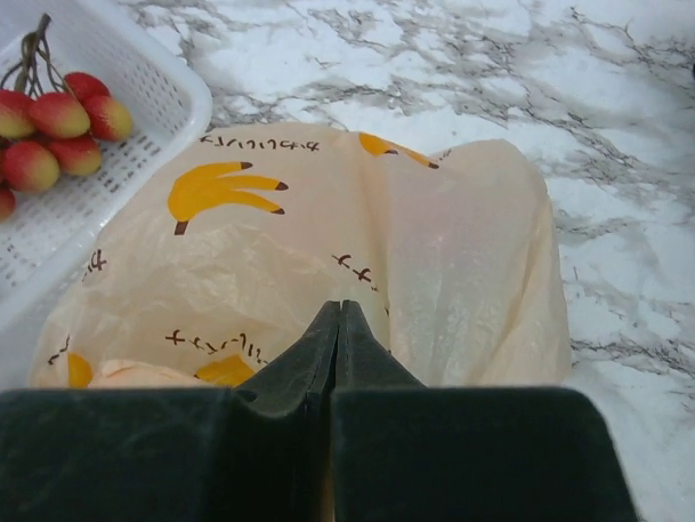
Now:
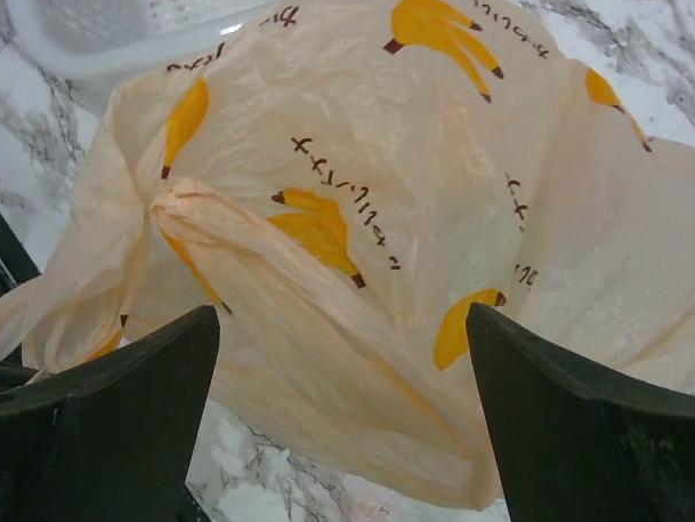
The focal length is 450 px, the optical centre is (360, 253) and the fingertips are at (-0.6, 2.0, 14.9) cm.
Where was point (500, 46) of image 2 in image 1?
[275, 164]
